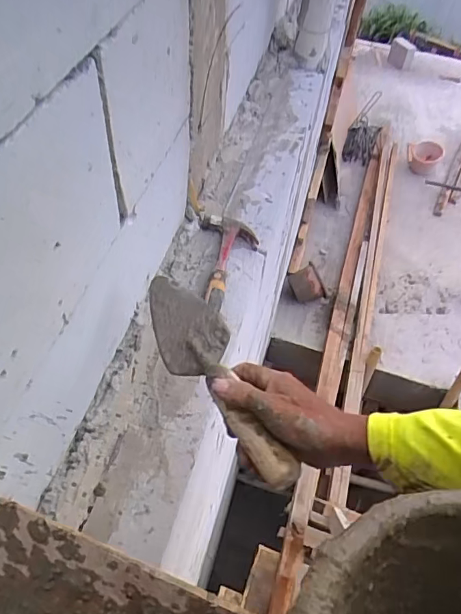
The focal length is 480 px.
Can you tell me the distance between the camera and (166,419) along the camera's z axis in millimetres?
632

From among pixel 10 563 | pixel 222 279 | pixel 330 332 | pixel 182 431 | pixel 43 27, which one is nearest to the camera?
pixel 43 27

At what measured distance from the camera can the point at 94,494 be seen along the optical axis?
57.0cm

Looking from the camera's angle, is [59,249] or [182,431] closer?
[59,249]

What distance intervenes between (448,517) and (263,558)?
1.925m

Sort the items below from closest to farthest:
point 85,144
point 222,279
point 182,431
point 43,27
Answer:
1. point 43,27
2. point 85,144
3. point 182,431
4. point 222,279

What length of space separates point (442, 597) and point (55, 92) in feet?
1.358

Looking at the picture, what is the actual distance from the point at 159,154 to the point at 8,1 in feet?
1.119

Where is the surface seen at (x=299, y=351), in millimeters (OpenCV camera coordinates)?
(405, 260, 2803)

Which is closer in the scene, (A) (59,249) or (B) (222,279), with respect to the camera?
(A) (59,249)

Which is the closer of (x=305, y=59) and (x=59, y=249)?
(x=59, y=249)

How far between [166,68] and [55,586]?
534mm

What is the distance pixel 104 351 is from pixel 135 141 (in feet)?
0.875

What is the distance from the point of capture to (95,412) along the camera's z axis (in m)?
0.597

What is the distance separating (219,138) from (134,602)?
775 mm

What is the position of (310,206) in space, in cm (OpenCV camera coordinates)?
(46.6, -58.1, 275.4)

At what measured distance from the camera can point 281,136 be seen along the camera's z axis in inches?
39.64

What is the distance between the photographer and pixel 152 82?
52.9 cm

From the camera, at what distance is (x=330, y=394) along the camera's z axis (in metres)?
2.520

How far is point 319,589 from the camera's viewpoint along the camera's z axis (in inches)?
7.34

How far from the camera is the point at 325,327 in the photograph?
2717mm

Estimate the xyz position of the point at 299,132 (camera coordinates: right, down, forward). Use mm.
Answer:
(148, -376, 1022)

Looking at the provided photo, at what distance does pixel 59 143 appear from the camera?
0.382 metres
